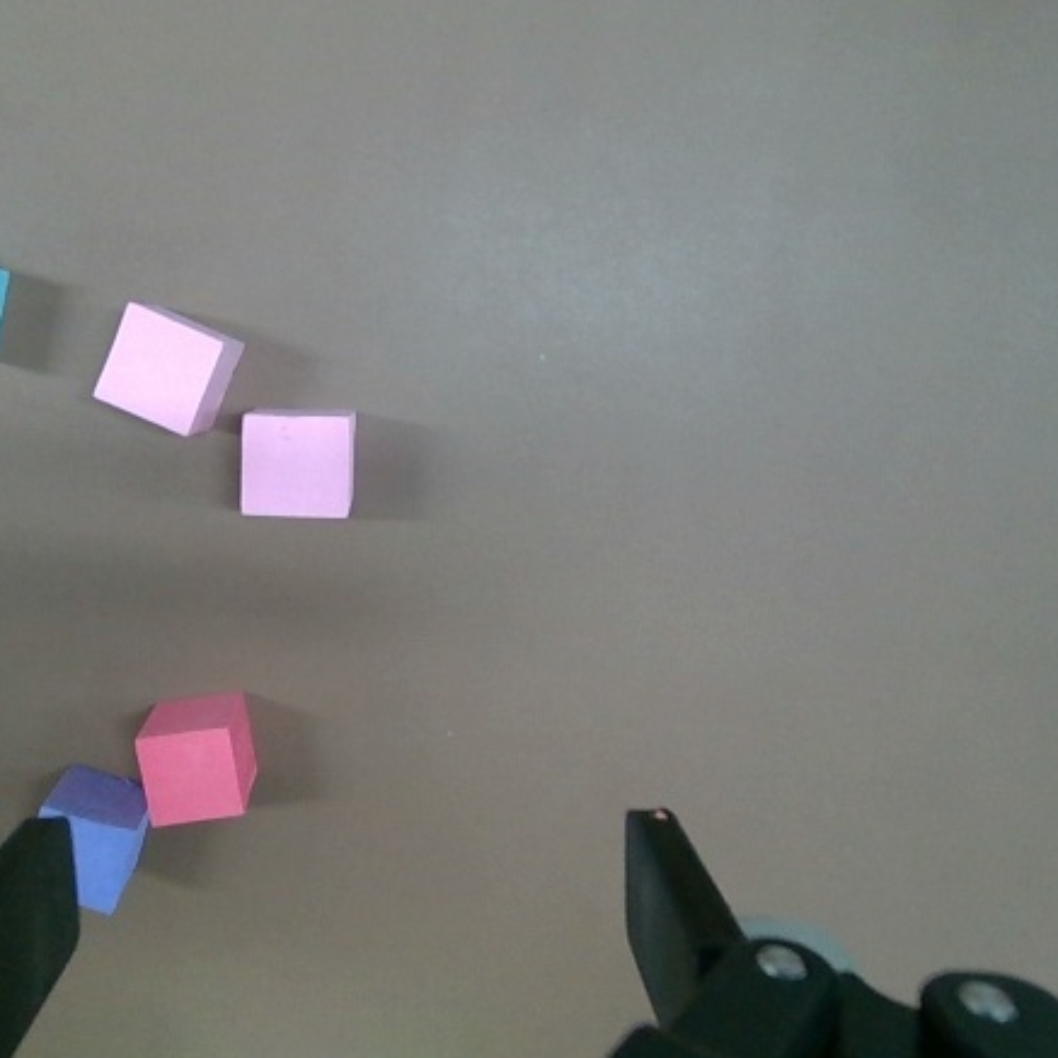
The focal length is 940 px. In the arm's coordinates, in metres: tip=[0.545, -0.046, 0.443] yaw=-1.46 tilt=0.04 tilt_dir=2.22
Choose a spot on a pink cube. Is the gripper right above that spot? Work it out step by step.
Pink cube: pixel (197, 756)
Where the gripper would land: (417, 480)
Error right in the picture: about -0.136 m
Error up in the picture: about -0.161 m
Picture right, in the arm's axes = (cos(yaw), sin(yaw)) = (cos(-1.46), sin(-1.46)) = (0.111, -0.994)
Picture up, in the arm's axes = (-sin(yaw), cos(yaw)) = (0.994, 0.111)
Move = error right * picture right + error up * picture up = -0.136 * (0.111, -0.994) + (-0.161) * (0.994, 0.111) = (-0.175, 0.117) m
Target = tip + move = (0.545, -0.046) + (-0.175, 0.117) = (0.370, 0.071) m
Length of the move = sqrt((-0.175)^2 + 0.117^2) = 0.211 m
Lined up (within 0.02 m)? 0.211 >= 0.02, so no
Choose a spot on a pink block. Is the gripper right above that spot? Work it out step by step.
Pink block: pixel (170, 369)
Where the gripper would land: (417, 480)
Error right in the picture: about -0.139 m
Error up in the picture: about 0.075 m
Picture right, in the arm's axes = (cos(yaw), sin(yaw)) = (cos(-1.46), sin(-1.46)) = (0.111, -0.994)
Picture up, in the arm's axes = (-sin(yaw), cos(yaw)) = (0.994, 0.111)
Move = error right * picture right + error up * picture up = -0.139 * (0.111, -0.994) + 0.075 * (0.994, 0.111) = (0.059, 0.146) m
Target = tip + move = (0.545, -0.046) + (0.059, 0.146) = (0.604, 0.100) m
Length of the move = sqrt(0.059^2 + 0.146^2) = 0.157 m
Lined up (within 0.02 m)? 0.157 >= 0.02, so no
